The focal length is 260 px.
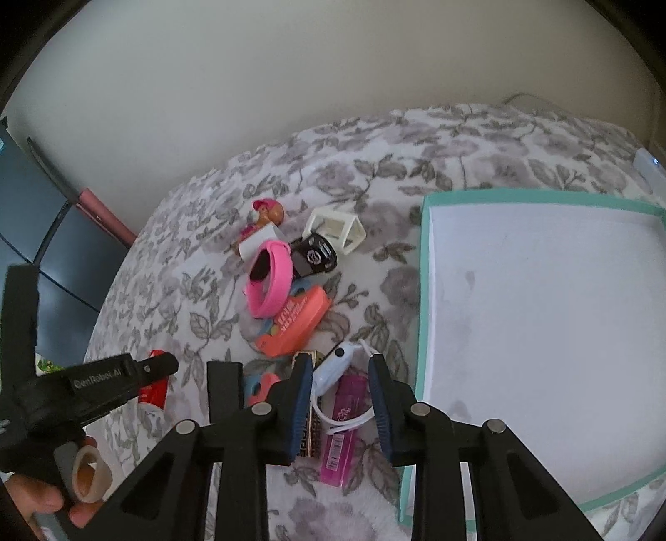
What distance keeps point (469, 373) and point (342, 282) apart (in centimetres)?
12.8

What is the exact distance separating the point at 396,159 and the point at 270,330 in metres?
0.244

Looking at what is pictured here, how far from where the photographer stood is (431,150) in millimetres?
261

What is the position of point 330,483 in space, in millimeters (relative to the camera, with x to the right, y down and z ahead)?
(-5, 127, 137)

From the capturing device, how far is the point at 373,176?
0.276m

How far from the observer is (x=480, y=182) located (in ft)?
0.698

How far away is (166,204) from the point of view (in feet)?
2.057

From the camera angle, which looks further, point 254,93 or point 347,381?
point 254,93

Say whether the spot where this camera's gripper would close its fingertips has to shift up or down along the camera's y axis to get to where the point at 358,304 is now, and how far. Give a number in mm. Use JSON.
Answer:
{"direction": "up", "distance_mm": 27}

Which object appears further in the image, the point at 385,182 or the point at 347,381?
the point at 385,182

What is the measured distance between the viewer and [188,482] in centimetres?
4.6

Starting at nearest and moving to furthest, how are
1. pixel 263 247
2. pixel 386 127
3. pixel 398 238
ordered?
pixel 263 247 → pixel 398 238 → pixel 386 127

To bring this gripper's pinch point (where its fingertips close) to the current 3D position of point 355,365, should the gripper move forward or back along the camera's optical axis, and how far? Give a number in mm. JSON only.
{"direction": "forward", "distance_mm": 50}

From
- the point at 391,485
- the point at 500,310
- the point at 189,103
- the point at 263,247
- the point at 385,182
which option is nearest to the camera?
the point at 391,485

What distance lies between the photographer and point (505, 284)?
15.9 centimetres

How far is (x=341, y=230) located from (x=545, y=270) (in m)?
0.177

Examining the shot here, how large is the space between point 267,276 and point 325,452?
0.154m

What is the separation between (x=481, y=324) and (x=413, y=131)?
11.28 inches

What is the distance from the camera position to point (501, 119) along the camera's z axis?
0.247 m

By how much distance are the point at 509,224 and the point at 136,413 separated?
502mm

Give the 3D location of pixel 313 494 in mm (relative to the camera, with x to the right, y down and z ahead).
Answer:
(-17, 146, 144)

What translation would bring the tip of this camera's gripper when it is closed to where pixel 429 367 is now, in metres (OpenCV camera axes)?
(0.060, 0.012, 0.028)

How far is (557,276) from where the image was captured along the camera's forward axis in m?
0.141

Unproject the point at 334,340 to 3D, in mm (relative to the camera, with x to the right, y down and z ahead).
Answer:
(-2, 37, 200)

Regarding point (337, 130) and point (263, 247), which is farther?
point (337, 130)

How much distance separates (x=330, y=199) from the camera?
0.922 feet

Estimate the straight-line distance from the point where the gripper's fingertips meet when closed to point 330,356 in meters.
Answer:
0.040
